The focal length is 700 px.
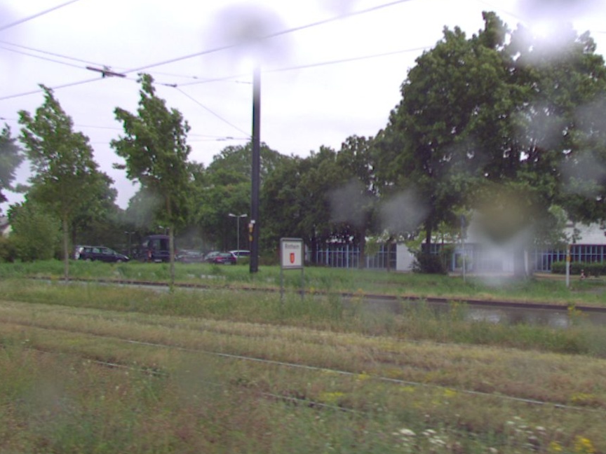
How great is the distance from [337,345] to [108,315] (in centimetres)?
733

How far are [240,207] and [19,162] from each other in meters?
42.3

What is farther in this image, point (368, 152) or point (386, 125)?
point (368, 152)

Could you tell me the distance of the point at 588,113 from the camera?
29268mm

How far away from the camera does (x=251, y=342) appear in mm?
11142

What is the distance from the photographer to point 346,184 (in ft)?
153

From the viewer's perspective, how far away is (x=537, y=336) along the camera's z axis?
35.2ft

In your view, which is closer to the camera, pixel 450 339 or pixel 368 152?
pixel 450 339

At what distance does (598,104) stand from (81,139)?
21.2m

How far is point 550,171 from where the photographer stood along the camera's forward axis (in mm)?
29405

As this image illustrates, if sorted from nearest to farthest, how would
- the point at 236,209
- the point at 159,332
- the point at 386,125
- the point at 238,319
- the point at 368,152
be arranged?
1. the point at 159,332
2. the point at 238,319
3. the point at 386,125
4. the point at 368,152
5. the point at 236,209

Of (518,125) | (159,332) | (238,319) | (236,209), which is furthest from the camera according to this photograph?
(236,209)

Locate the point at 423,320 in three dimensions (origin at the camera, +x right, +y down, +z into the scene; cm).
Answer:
(217, 162, 1228)

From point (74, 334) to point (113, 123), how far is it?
8.78m

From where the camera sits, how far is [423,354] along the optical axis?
9573 millimetres

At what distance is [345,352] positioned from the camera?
9759 mm

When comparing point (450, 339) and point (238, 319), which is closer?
point (450, 339)

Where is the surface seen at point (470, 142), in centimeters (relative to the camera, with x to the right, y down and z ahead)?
(735, -356, 2983)

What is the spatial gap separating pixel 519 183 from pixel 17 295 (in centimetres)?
1959

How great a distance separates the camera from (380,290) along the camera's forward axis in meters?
23.8

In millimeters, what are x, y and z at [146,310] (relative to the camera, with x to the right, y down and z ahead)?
(-3736, 2000, 17487)

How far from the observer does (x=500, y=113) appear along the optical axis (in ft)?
93.7

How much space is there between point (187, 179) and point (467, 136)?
13.7 m
